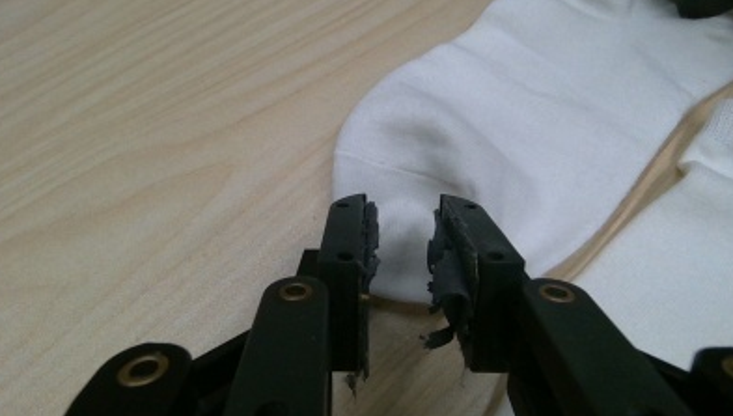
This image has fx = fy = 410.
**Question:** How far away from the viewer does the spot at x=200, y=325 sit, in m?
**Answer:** approx. 0.105 meters

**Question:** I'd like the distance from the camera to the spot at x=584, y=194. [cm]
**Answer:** approx. 12.6 centimeters

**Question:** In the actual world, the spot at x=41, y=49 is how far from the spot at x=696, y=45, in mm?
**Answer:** approx. 258 millimeters

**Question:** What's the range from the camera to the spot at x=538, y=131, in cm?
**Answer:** approx. 13.8 centimeters

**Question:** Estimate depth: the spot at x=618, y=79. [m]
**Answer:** approx. 0.151 meters

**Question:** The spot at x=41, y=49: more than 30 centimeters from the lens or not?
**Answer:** no

